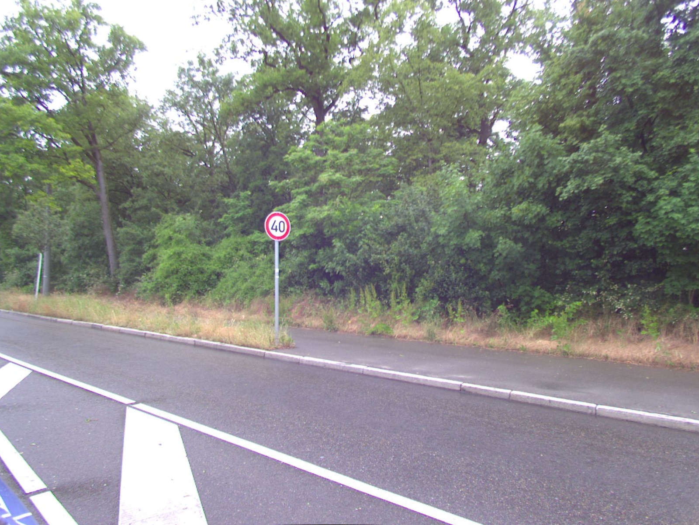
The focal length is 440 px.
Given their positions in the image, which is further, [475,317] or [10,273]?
[10,273]

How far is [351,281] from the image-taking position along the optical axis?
14157mm

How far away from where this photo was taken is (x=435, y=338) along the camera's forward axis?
11.1m

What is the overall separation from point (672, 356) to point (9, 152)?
28953mm

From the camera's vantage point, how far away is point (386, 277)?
14.1m

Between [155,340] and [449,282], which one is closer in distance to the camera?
[155,340]

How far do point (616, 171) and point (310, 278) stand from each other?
10892 millimetres

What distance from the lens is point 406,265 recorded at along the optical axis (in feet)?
43.9

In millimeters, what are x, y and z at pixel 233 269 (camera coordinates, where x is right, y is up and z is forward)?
(-5508, -331, 20499)

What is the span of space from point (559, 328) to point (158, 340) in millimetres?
9913

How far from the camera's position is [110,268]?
30401 mm

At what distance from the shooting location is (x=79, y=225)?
30.0m

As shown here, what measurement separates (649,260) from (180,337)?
1094 cm

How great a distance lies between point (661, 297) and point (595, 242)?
1.92m

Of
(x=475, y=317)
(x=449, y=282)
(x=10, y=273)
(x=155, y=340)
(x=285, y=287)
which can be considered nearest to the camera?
(x=155, y=340)

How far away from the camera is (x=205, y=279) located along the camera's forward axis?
20.5 meters

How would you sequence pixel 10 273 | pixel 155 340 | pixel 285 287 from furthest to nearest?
pixel 10 273
pixel 285 287
pixel 155 340

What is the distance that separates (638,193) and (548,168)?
205 centimetres

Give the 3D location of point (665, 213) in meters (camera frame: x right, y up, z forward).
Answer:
(6.33, 0.96, 8.99)

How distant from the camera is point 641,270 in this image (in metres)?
10.2

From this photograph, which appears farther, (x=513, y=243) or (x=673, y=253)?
(x=513, y=243)

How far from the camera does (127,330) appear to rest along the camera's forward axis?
11.8 meters

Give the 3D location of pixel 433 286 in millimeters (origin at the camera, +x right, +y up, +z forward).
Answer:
(2442, -677, 12865)
